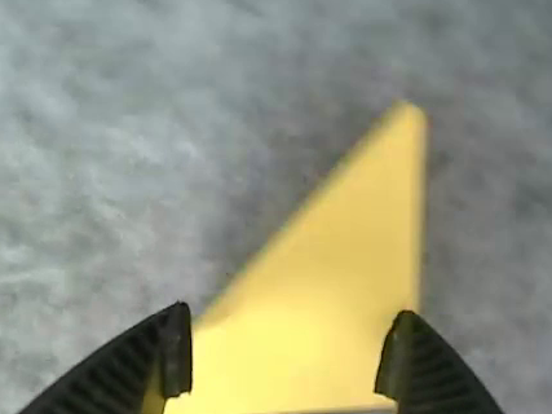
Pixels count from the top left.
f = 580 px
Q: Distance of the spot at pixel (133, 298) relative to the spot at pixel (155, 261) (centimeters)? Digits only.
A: 1.1
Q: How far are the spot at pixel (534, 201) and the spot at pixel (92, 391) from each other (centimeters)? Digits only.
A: 9.6
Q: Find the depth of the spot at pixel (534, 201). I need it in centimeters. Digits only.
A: 12.7
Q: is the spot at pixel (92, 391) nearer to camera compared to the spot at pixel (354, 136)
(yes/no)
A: Yes.
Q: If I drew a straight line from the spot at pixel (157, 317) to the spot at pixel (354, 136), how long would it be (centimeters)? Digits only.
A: 5.4
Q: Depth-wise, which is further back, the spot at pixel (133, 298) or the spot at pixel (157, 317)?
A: spot at pixel (133, 298)
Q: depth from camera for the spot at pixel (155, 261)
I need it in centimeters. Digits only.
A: 13.0
